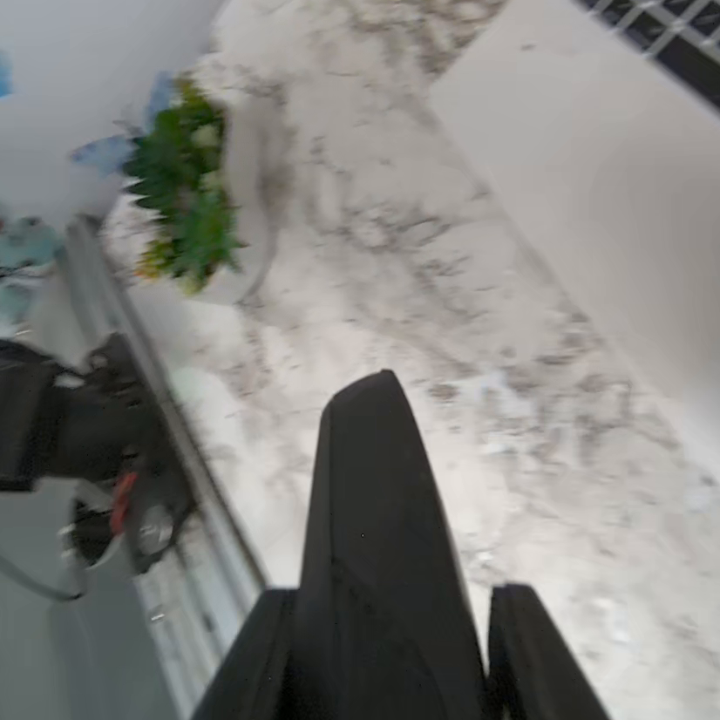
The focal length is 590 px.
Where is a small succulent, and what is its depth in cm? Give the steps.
Location: (176, 175)
Edges: (130, 193), (223, 180)
Size in the image = √((223 − 130)² + (193 − 180)²) = 94 px
Actual size ≈ 6.9 cm
Distance from the camera = focal length × actual size / size in the image = 590 × 6.9 / 94 = 43.3 cm
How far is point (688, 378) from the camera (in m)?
0.23
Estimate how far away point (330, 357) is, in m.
0.36
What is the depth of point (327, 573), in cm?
7.7
